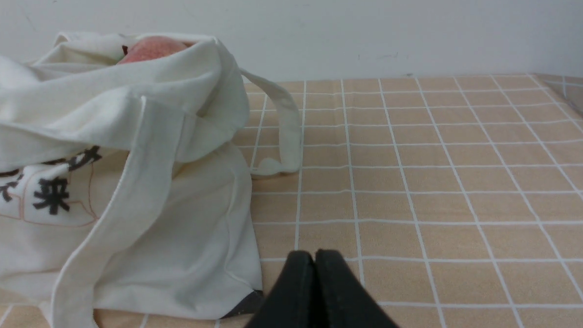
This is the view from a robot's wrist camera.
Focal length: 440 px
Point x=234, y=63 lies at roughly 12.3 inches from the camera.
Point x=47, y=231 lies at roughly 9.0 inches from the camera.
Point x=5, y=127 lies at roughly 8.2 inches from the camera.
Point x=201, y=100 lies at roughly 10.0 inches from the camera.
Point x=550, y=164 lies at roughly 17.2 inches from the camera.
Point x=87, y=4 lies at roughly 21.3 inches from the camera.
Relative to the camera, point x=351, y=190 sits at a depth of 15.9 inches.
